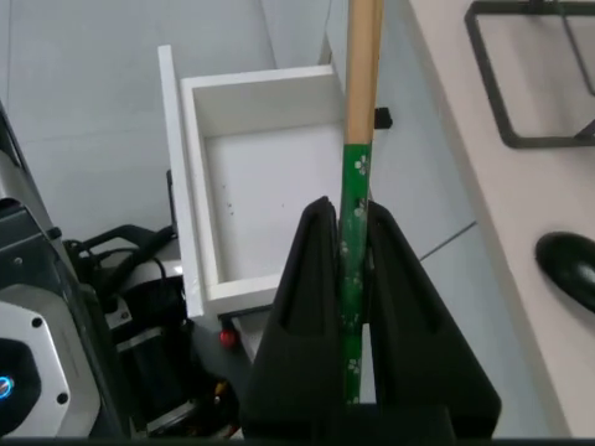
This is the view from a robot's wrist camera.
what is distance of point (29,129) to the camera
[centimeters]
approximately 118.0 cm
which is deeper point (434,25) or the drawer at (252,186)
the drawer at (252,186)
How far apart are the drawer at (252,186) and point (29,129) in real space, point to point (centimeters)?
approximately 86.7 cm
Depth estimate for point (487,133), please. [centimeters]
approximately 26.5 cm
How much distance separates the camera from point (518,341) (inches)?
approximately 9.1 in
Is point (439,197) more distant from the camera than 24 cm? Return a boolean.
true
